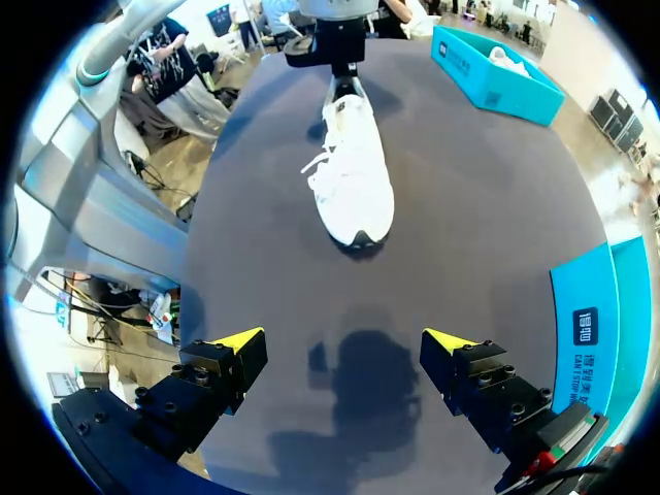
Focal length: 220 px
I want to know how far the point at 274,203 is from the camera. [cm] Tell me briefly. About 33.3 centimetres from the camera.
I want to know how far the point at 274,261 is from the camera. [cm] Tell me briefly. About 30.2 centimetres from the camera.
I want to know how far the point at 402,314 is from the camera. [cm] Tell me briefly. About 26.1 centimetres from the camera.
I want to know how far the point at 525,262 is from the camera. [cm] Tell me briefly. About 25.5 centimetres from the camera.
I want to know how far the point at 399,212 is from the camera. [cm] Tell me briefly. About 30.3 centimetres from the camera.
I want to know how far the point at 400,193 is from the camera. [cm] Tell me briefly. About 31.3 centimetres from the camera.
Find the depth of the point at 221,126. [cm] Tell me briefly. Estimated at 140.7 centimetres.
